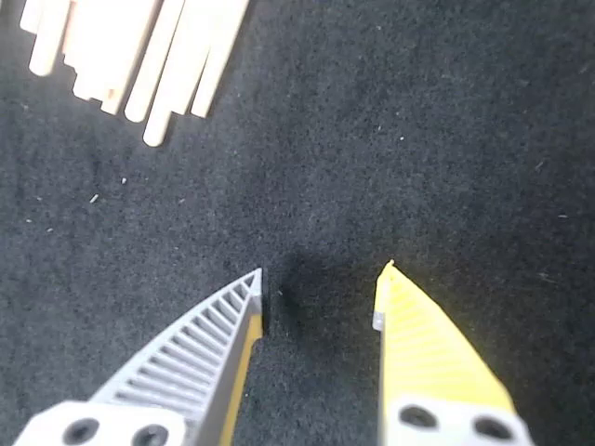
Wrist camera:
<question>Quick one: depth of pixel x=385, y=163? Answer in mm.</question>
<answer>Approx. 124 mm</answer>
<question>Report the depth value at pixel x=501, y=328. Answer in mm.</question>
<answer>Approx. 121 mm</answer>
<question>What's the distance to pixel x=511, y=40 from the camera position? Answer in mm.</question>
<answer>Approx. 118 mm</answer>
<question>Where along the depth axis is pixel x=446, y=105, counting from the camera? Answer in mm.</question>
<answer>Approx. 121 mm</answer>
